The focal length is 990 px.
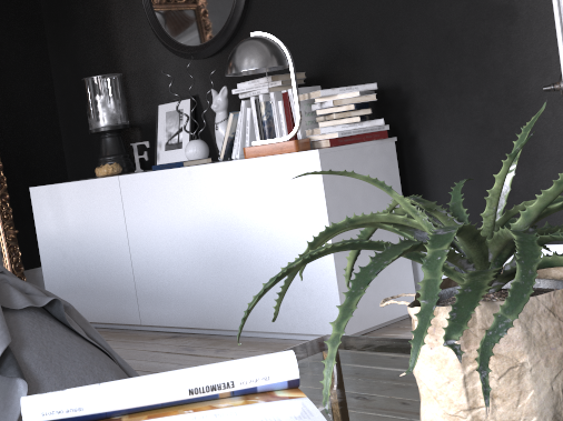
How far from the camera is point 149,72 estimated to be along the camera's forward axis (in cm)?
608

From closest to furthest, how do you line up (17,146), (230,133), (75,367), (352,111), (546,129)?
(75,367)
(546,129)
(352,111)
(230,133)
(17,146)

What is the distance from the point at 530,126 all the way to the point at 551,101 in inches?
130

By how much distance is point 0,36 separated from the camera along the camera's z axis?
21.4ft

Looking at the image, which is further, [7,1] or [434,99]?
[7,1]

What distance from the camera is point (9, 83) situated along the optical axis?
656cm

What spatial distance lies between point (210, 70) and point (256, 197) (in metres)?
1.31

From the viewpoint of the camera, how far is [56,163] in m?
6.79

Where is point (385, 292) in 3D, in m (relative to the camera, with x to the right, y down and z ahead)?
(0.48, 0.38, 4.64)

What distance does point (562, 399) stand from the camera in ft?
3.37

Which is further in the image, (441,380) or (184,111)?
(184,111)

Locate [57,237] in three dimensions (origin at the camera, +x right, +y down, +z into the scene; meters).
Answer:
(-1.36, 0.16, 5.89)

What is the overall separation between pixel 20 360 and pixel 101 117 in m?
2.95

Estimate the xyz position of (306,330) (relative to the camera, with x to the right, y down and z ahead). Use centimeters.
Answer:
(11, 55, 457)

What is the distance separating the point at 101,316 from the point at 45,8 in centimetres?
236

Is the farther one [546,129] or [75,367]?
[546,129]

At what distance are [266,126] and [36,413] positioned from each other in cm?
391

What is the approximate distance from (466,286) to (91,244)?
15.7 feet

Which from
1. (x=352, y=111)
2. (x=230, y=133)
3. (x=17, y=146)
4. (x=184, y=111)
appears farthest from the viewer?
(x=17, y=146)

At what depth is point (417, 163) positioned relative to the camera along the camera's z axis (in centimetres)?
481

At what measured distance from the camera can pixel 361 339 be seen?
184 cm

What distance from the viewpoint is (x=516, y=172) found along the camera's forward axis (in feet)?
14.6

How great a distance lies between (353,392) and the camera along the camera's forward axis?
58.3 inches
